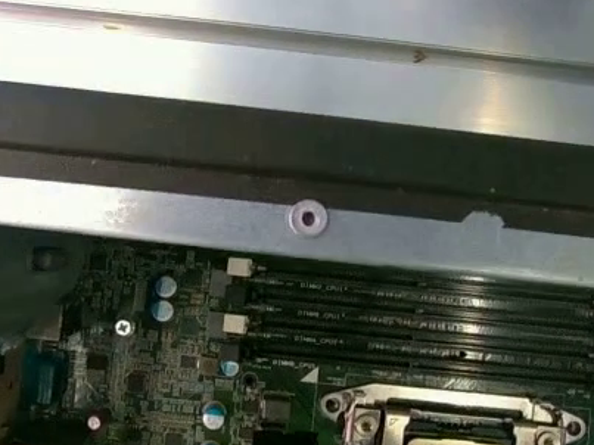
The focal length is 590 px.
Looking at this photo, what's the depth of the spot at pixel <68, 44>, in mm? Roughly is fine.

~243 mm

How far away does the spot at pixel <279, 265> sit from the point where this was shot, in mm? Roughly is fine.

~223 mm

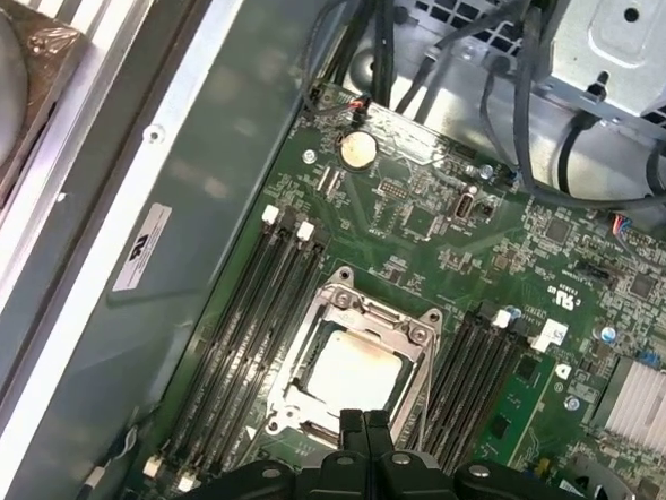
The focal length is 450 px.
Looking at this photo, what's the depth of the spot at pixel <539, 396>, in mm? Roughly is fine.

~217 mm

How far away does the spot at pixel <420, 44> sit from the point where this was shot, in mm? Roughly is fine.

~275 mm

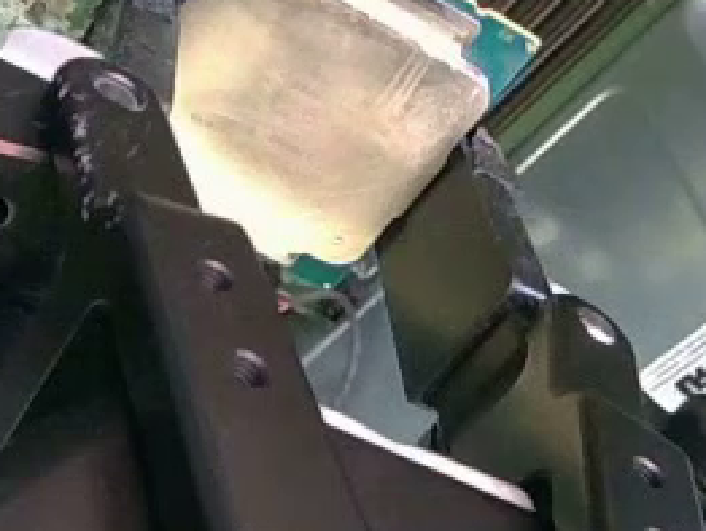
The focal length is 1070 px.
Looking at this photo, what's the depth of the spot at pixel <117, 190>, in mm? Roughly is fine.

~93 mm

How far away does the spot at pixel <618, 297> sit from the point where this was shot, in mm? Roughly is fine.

~277 mm

